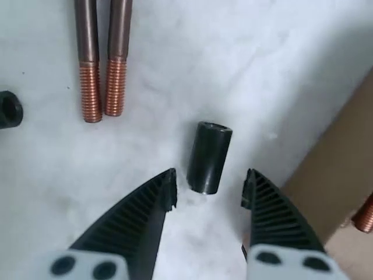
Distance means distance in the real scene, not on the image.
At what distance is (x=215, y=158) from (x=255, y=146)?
0.092ft

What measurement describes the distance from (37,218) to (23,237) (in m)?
0.016

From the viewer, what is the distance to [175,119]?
0.146m

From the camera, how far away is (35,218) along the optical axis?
155 millimetres

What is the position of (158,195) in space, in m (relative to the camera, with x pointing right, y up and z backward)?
(-0.015, -0.024, -0.114)

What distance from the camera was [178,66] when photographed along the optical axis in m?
0.141

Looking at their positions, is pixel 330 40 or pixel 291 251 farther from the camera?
pixel 330 40

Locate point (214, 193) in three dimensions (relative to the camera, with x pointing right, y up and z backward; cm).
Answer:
(1.3, -3.0, -14.7)

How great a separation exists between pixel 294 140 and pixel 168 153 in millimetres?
73

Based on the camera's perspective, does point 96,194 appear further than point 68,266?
Yes

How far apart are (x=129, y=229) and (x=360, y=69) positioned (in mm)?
144

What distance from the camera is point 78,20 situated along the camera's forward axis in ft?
0.410

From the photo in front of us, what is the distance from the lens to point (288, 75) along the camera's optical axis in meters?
0.144

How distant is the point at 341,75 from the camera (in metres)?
0.145

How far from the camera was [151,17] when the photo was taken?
0.135m

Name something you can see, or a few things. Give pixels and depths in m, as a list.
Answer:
- black sleeve (209, 157): 0.138 m

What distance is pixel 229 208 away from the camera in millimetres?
159

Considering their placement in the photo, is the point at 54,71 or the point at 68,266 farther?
the point at 54,71
